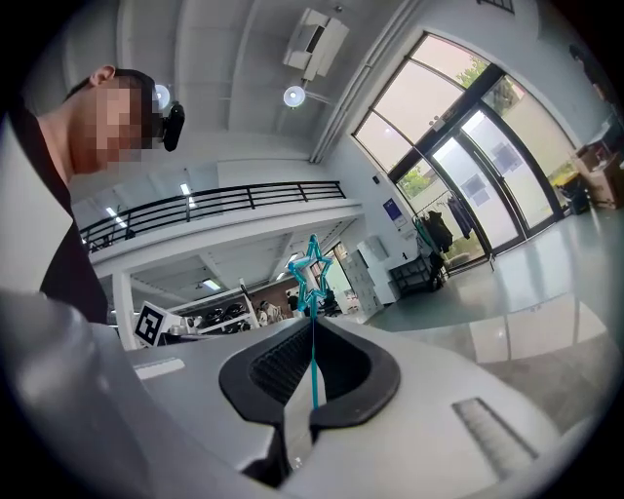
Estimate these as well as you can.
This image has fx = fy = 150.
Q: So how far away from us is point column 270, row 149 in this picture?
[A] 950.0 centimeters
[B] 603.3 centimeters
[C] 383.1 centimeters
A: C
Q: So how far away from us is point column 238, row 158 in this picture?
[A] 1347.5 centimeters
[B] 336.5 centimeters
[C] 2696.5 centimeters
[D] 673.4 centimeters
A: B
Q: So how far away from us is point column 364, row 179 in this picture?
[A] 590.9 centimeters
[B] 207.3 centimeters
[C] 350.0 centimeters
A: C
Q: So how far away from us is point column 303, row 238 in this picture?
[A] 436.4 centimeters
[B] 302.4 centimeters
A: A
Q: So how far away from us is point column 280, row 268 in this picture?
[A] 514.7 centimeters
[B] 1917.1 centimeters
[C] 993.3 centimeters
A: A
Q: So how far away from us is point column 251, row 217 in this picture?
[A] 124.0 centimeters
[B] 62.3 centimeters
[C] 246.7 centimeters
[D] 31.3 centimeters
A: C
